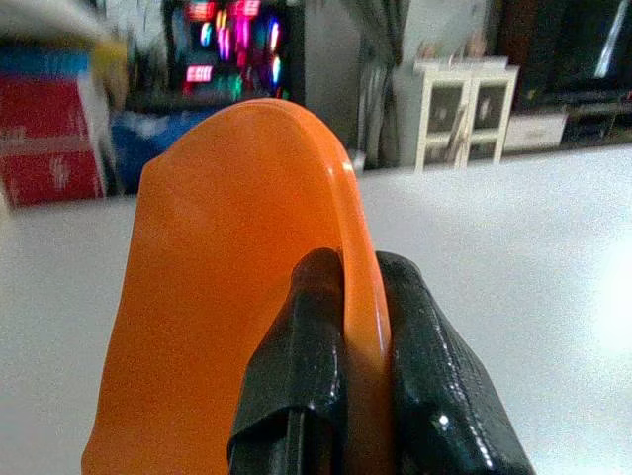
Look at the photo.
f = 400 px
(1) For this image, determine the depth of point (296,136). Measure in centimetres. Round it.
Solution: Around 10 cm.
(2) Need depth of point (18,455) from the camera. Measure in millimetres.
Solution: Estimated at 236 mm.
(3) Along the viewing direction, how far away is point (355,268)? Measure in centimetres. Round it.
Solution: It's roughly 7 cm from the lens.
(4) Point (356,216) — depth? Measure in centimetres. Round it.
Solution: I'd estimate 7 cm.
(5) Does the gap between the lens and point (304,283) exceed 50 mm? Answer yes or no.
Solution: yes
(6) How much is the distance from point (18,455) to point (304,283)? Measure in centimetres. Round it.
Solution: That's roughly 26 cm.
